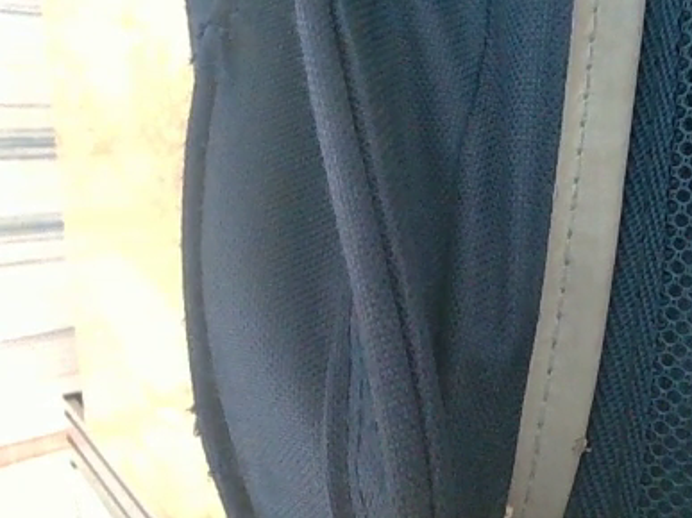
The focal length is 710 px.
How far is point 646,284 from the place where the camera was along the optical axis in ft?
0.35

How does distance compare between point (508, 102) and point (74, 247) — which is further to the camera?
point (74, 247)

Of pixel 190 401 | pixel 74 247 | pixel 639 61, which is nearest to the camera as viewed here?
pixel 639 61

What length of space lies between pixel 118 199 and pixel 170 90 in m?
0.12

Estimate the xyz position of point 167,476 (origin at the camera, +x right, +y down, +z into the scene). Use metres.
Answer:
(-0.131, 0.161, 0.528)

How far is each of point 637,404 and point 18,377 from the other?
0.69 metres

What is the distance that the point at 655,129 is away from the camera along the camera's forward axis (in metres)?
0.10

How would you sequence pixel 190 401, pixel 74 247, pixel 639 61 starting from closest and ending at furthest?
1. pixel 639 61
2. pixel 190 401
3. pixel 74 247

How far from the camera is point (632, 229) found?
10.8cm

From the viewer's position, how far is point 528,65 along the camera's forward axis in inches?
4.49

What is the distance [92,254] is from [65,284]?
0.13 meters

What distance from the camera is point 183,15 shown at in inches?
15.19

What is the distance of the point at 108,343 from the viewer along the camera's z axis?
585 mm

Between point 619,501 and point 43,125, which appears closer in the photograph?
point 619,501

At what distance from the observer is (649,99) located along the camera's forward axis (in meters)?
0.10

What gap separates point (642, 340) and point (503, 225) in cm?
2.9

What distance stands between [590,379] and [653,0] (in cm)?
5.8

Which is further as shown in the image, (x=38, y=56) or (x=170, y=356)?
(x=38, y=56)

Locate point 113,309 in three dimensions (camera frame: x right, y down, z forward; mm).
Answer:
(-176, 40, 562)

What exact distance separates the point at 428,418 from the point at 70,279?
0.61m

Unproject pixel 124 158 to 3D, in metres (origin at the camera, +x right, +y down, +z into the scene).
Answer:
(-0.144, -0.065, 0.489)

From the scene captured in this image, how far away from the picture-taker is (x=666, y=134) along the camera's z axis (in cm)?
10.4

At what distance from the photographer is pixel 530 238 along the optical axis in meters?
0.11
